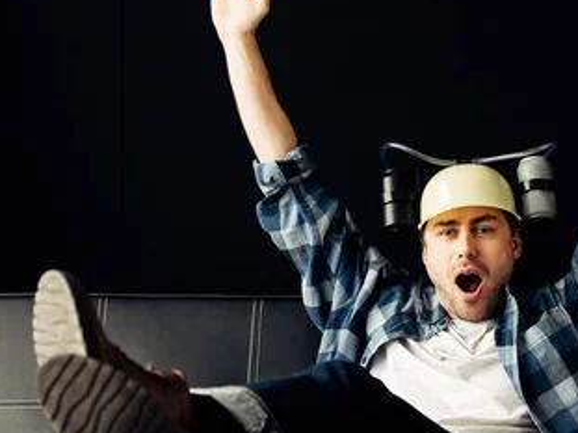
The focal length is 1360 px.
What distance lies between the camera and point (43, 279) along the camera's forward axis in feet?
5.54

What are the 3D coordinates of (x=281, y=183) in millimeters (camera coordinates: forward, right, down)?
(2883, -16, -71)

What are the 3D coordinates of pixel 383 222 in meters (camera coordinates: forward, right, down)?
(3.21, 0.22, 0.01)

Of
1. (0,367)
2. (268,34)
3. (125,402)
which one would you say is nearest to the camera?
(125,402)

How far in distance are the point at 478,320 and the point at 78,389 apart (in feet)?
4.66

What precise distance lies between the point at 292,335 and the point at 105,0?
1051 mm

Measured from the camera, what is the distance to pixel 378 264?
2916 millimetres

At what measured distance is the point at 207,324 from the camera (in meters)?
2.77

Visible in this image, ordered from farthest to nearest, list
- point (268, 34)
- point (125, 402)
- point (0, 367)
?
point (268, 34) → point (0, 367) → point (125, 402)

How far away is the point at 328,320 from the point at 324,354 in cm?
9

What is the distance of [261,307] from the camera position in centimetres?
281

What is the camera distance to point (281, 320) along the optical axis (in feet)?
9.26

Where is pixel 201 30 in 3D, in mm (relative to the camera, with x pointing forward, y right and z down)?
(3338, -214, -455)

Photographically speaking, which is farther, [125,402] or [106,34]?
[106,34]

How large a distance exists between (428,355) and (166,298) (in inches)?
22.0

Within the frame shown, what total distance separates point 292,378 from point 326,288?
78 centimetres

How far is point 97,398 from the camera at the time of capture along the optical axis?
1581 millimetres

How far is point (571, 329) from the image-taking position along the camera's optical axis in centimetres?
275

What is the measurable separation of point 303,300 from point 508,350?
1.46ft

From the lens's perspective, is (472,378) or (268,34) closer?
(472,378)

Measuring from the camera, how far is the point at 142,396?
1589 mm

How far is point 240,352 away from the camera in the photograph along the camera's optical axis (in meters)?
2.77
